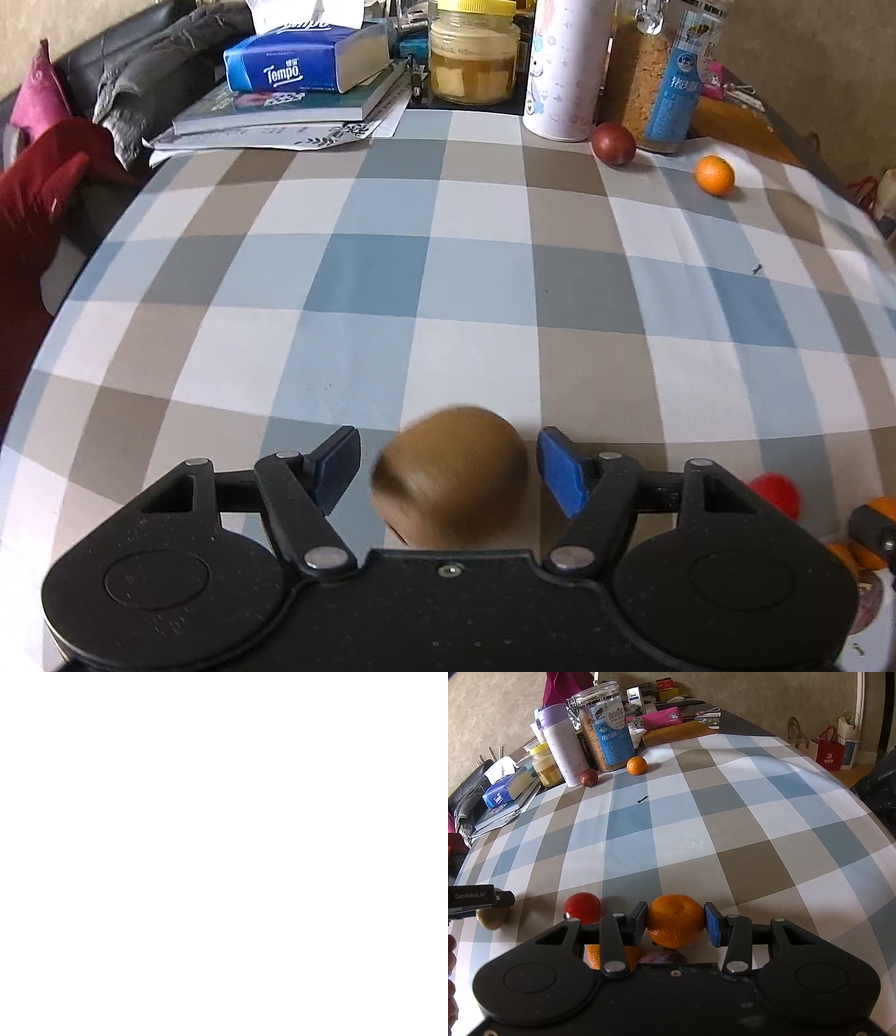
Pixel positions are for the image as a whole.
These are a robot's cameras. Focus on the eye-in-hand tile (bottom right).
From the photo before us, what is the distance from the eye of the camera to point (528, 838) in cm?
31.0

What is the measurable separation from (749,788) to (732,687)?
4.642 feet

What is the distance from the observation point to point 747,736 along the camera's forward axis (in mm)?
412

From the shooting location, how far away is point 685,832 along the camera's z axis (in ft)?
0.807

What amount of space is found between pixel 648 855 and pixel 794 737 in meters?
1.904

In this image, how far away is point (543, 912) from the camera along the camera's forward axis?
0.666ft

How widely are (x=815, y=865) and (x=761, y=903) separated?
78 mm

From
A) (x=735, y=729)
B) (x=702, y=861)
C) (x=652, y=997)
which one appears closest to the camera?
(x=652, y=997)

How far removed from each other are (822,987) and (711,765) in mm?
362

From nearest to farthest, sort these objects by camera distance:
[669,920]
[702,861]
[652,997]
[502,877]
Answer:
[652,997], [669,920], [702,861], [502,877]

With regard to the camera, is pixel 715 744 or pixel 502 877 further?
pixel 715 744

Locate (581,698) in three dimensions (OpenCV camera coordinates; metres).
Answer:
(-0.176, -0.290, 0.274)

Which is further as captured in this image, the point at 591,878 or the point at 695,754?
the point at 695,754

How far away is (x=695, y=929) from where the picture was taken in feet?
0.407

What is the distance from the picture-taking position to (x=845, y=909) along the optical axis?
0.482 ft

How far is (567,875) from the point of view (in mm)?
233

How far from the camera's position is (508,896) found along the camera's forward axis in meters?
0.169

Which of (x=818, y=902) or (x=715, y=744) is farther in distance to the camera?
(x=715, y=744)

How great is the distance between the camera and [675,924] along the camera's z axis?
4.77 inches

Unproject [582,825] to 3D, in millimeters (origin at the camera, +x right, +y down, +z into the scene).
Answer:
(-146, -47, 296)

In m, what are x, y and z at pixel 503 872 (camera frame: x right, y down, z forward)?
(-0.297, 0.028, 0.266)

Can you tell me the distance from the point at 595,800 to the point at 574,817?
48mm

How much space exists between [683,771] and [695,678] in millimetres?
1280
